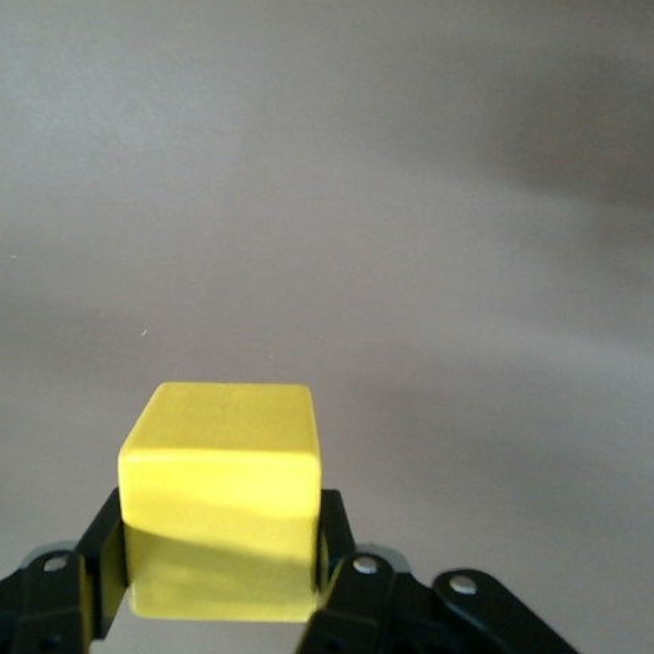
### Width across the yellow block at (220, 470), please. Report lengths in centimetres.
About 4.9cm.

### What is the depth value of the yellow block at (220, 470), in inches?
About 5.2in.

